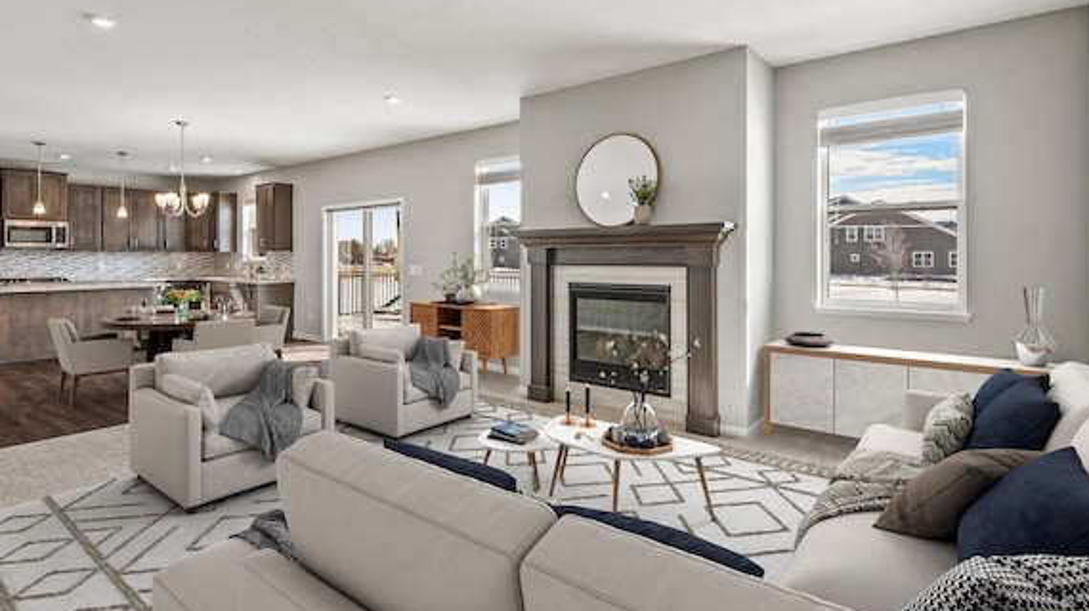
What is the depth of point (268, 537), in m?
1.663
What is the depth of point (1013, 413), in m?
2.199
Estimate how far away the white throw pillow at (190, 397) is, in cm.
308.6
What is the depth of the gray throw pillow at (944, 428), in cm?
240.2
